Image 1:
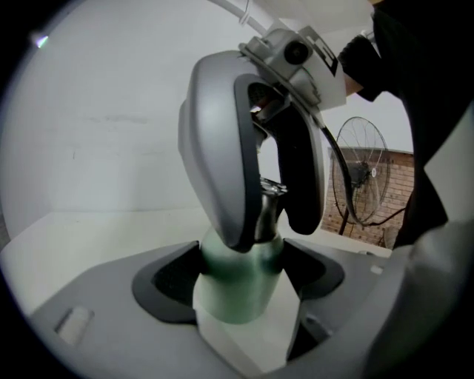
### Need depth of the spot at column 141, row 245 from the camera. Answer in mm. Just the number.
167

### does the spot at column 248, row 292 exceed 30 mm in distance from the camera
Yes

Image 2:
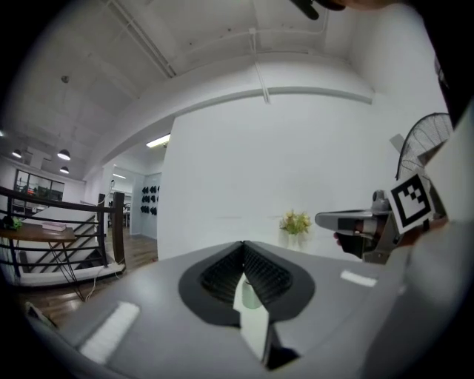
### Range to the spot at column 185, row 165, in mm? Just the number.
905

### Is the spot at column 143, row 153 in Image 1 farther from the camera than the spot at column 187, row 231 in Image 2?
No

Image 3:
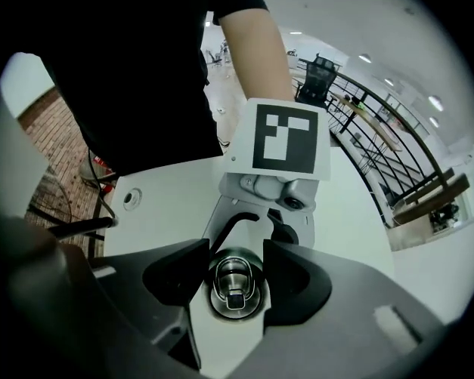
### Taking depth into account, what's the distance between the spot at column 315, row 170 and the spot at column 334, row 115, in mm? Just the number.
2741

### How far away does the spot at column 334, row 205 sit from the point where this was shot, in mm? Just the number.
239

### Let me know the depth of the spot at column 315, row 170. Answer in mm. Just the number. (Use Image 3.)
93

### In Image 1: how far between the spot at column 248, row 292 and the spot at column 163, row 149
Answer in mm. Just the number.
417

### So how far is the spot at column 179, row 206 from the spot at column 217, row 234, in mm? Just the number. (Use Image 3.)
167

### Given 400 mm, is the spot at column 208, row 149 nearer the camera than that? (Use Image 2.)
No

